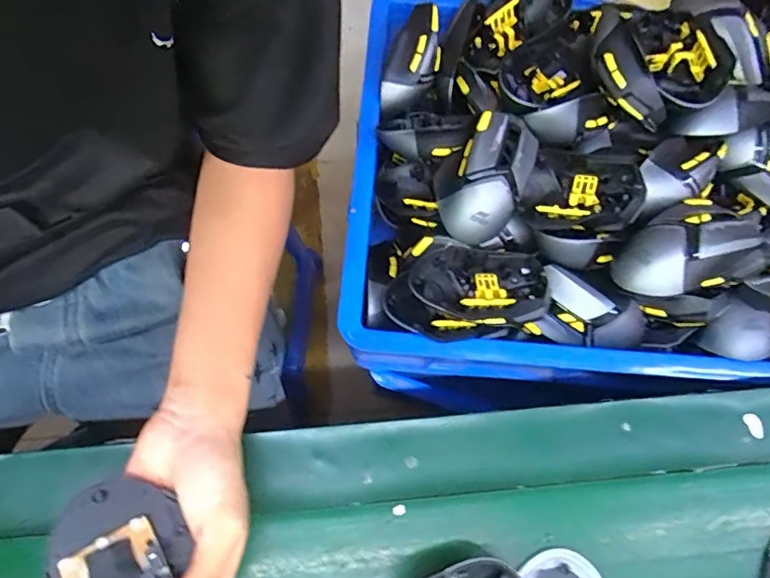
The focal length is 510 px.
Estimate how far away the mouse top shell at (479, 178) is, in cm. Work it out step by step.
Edges: (528, 127), (444, 229)
True size ~ 11.5 cm
Apparent size = sqrt((528 - 444)**2 + (229 - 127)**2) = 132 px
Depth = focal length * true size / apparent size = 510 * 11.5 / 132 = 44.4 cm
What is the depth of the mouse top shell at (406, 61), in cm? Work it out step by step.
Edges: (430, 2), (392, 118)
True size ~ 12.2 cm
Apparent size = sqrt((430 - 392)**2 + (118 - 2)**2) = 122 px
Depth = focal length * true size / apparent size = 510 * 12.2 / 122 = 51.0 cm
